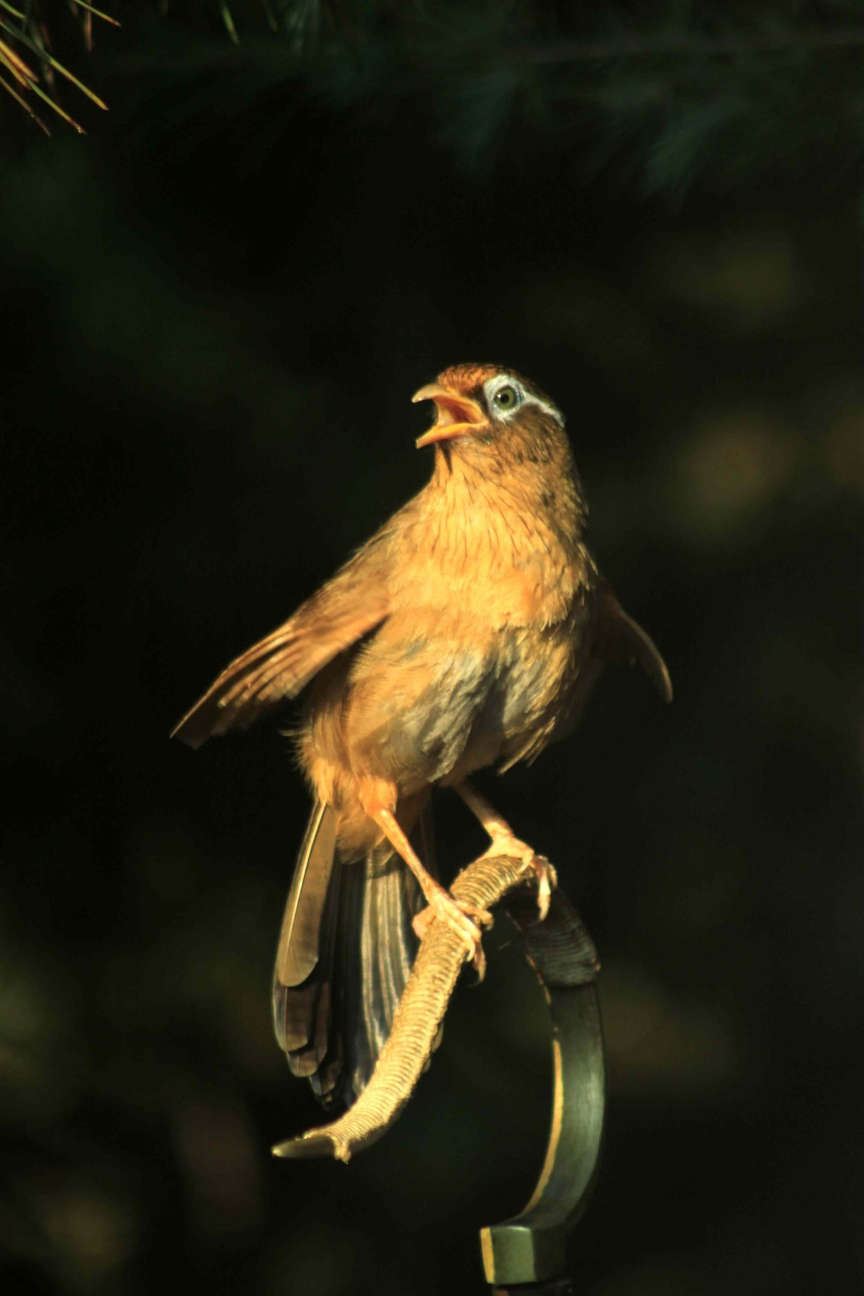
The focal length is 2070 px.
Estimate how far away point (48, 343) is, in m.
0.758
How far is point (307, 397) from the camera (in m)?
0.794
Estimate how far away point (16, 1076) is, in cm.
76.6
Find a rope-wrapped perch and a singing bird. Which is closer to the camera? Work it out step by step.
Rope-wrapped perch: pixel (413, 1019), depth ~ 51.1 cm
Singing bird: pixel (424, 701), depth ~ 59.0 cm
Comparison: 51.1 < 59.0
Closer: rope-wrapped perch
